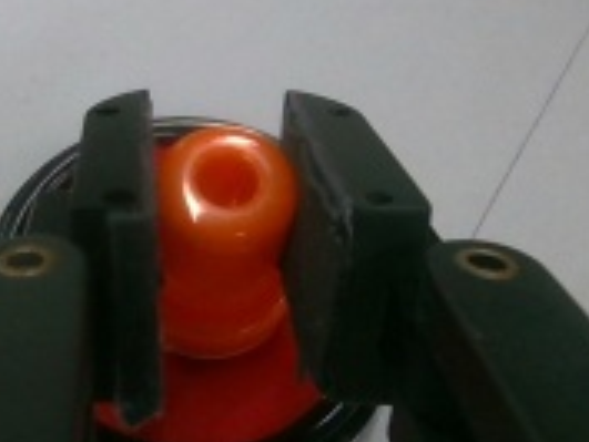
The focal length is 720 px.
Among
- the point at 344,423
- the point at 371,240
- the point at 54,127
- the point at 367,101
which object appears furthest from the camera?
the point at 367,101

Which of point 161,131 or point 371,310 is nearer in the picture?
point 371,310

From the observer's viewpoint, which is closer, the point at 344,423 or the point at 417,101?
the point at 344,423

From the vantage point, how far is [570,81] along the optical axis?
176mm

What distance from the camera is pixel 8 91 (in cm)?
14.3

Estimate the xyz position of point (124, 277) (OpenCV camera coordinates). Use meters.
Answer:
(-0.018, 0.006, 0.074)

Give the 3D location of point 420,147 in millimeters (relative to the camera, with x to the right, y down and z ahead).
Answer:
(25, -15, 157)

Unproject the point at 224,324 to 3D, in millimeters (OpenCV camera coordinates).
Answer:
(-10, 14, 101)

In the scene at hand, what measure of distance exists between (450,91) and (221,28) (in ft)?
0.173

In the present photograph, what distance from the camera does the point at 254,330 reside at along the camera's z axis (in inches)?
4.08

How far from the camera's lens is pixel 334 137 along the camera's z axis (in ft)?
0.312

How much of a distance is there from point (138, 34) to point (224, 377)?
0.089 meters

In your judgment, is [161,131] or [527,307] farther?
[161,131]

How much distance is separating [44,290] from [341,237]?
0.033 m

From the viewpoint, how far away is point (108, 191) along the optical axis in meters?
0.076

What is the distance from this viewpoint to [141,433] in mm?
102

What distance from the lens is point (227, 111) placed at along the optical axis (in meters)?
0.152

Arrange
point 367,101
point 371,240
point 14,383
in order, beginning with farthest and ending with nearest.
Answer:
point 367,101 → point 371,240 → point 14,383

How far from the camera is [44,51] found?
15.1 centimetres

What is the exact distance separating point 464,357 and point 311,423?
0.046 meters

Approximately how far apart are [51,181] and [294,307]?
0.151ft

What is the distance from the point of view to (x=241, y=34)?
164mm
